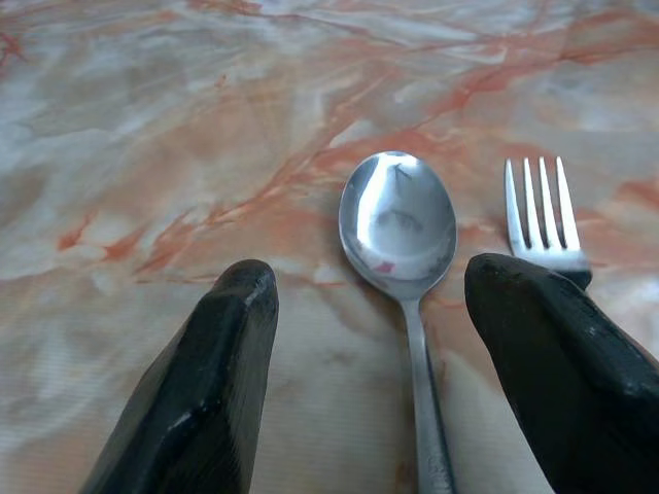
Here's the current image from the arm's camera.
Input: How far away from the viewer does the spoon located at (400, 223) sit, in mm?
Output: The distance between the camera and the spoon located at (400, 223) comes out to 137 millimetres.
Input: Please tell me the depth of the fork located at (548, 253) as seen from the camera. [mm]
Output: The range from the camera to the fork located at (548, 253) is 137 millimetres.
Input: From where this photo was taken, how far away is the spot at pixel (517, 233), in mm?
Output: The estimated depth of the spot at pixel (517, 233) from the camera is 145 millimetres.
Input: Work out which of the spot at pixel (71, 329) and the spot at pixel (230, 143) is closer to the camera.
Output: Of the spot at pixel (71, 329) and the spot at pixel (230, 143), nearest the camera position is the spot at pixel (71, 329).
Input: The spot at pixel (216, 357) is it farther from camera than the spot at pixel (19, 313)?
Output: no
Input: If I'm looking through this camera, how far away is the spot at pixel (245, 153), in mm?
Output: The camera depth at the spot at pixel (245, 153) is 194 millimetres.
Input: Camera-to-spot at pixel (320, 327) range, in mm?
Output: From the viewpoint of this photo, the spot at pixel (320, 327) is 125 millimetres away.
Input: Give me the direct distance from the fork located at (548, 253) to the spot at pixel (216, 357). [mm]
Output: distance from the fork located at (548, 253) to the spot at pixel (216, 357) is roughly 117 millimetres
